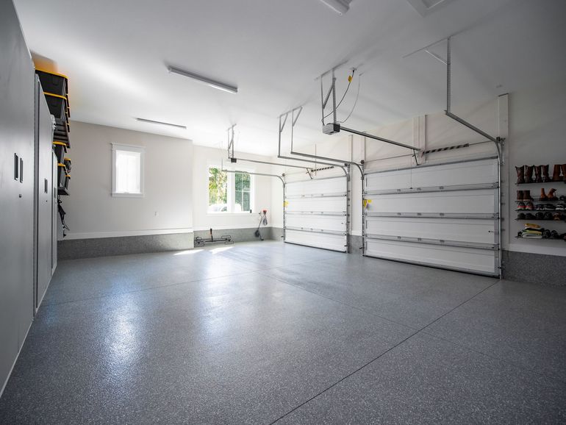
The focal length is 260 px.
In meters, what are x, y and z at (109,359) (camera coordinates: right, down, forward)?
(-1.40, 1.18, 2.06)

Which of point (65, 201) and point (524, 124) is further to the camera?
point (65, 201)

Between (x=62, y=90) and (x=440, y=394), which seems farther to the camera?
(x=62, y=90)

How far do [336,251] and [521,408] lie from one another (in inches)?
236

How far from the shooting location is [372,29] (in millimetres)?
3057

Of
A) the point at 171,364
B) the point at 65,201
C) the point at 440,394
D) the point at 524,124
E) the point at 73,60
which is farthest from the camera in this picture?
the point at 65,201

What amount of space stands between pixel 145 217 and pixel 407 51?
23.2 ft

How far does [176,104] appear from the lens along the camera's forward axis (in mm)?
5238

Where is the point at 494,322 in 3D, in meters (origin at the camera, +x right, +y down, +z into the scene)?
(2.31, 1.20, 2.81)

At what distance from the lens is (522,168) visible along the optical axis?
4.33m

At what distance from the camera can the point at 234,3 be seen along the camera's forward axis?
8.83 feet

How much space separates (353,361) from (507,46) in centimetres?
427

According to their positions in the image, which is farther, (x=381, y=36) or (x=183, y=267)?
(x=183, y=267)

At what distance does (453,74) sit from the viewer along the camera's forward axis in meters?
4.01

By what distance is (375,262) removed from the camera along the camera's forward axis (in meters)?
6.11

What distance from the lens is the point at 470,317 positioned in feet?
9.65

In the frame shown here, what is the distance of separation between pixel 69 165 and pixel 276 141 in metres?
5.17

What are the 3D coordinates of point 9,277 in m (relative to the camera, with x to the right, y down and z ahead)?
(-1.79, 0.43, 1.68)

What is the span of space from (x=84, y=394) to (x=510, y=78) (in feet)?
20.9

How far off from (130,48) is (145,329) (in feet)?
11.6

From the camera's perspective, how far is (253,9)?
278cm

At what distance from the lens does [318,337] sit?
2.45 m

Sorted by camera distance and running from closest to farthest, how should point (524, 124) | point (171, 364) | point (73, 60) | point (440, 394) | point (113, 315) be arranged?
point (440, 394)
point (171, 364)
point (113, 315)
point (73, 60)
point (524, 124)
